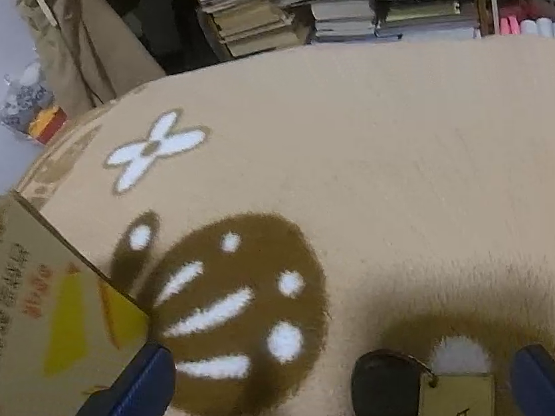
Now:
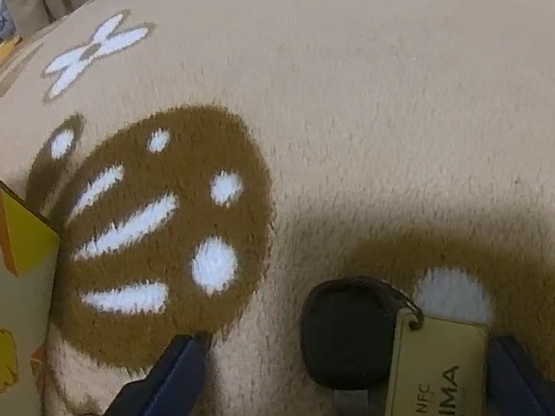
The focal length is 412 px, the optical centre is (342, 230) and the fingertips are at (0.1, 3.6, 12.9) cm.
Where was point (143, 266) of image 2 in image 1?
[227, 342]
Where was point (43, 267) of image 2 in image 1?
[138, 341]
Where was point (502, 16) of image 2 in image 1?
[503, 124]
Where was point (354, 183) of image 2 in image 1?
[388, 277]
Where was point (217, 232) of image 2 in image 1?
[285, 317]
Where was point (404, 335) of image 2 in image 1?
[426, 390]
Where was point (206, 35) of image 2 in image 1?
[259, 145]
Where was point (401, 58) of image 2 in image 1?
[421, 170]
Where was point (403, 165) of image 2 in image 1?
[424, 261]
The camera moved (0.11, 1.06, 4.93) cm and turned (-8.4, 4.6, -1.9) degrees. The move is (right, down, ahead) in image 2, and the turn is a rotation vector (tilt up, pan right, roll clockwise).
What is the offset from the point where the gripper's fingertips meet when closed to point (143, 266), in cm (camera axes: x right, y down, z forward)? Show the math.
Same point in image 1: (227, 342)
Lens distortion: too large to triangulate
Depth by eye ≈ 13.6 cm
Right of the camera ≈ -7.2 cm
Down from the camera ≈ 1.3 cm
Offset = (right, down, depth) - fingertips = (-7.2, 1.3, 13.6) - (0.1, 3.6, 12.9) = (-7.3, -2.3, 0.7) cm
Would the fingertips close on that exact spot? no
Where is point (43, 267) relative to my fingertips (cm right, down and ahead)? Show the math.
Same point in image 1: (138, 341)
Lens distortion: too large to triangulate
Depth by eye ≈ 13.8 cm
Right of the camera ≈ -12.4 cm
Down from the camera ≈ 1.5 cm
Offset = (right, down, depth) - fingertips = (-12.4, 1.5, 13.8) - (0.1, 3.6, 12.9) = (-12.5, -2.1, 0.9) cm
Would the fingertips close on that exact spot? no
